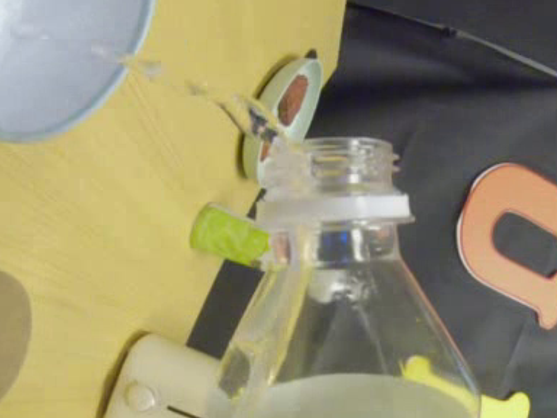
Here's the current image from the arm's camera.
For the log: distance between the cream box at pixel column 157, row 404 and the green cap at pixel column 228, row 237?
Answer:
23.5 cm.
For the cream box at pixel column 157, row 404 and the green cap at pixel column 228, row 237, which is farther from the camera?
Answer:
The green cap.
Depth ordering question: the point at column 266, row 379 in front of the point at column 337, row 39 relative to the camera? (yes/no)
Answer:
Yes.
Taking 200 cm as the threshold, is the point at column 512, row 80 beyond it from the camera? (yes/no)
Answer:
No.
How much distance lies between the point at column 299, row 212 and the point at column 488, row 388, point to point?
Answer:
79.7 cm.
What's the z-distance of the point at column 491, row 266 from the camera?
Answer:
77.5 cm.
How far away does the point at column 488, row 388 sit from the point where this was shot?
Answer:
71.1 cm.
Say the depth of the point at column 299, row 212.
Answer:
9.7 cm.
